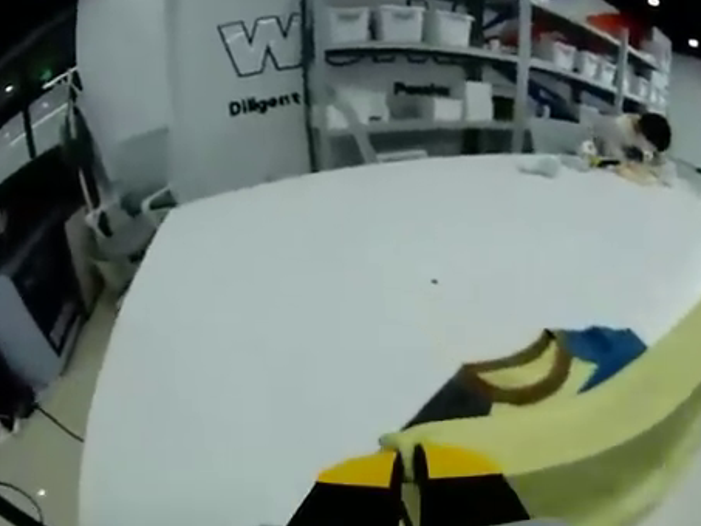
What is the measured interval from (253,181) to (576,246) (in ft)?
7.620

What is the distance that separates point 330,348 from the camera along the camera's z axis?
34.3 centimetres

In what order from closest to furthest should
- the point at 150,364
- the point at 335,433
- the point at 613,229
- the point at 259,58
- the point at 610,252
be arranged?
the point at 335,433
the point at 150,364
the point at 610,252
the point at 613,229
the point at 259,58

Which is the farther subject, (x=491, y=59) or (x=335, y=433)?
(x=491, y=59)

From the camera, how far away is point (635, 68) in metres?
2.504

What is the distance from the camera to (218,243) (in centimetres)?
59.5

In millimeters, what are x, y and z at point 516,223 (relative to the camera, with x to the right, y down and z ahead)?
(310, -81, 565)

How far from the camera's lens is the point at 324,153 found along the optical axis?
79.34 inches

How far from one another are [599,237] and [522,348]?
386 mm

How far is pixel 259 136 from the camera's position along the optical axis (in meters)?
2.279

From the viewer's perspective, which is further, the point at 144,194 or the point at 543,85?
the point at 543,85

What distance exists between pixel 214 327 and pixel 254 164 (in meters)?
2.204

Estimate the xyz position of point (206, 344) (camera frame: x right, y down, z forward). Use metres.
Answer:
(-0.178, 0.093, 0.366)

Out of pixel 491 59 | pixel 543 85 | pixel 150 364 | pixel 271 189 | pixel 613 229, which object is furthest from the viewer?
pixel 543 85

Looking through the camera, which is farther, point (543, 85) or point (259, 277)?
point (543, 85)

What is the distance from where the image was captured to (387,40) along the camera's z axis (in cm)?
162.8

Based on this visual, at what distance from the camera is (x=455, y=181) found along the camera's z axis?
781mm

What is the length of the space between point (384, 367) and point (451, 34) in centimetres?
220.8

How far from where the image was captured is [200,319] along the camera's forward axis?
407mm

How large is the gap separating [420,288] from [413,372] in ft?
0.456

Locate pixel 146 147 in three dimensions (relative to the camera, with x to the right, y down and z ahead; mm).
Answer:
(-1215, -692, 1574)

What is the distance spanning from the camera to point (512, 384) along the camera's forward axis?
0.878 ft

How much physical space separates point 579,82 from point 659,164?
268.4 cm
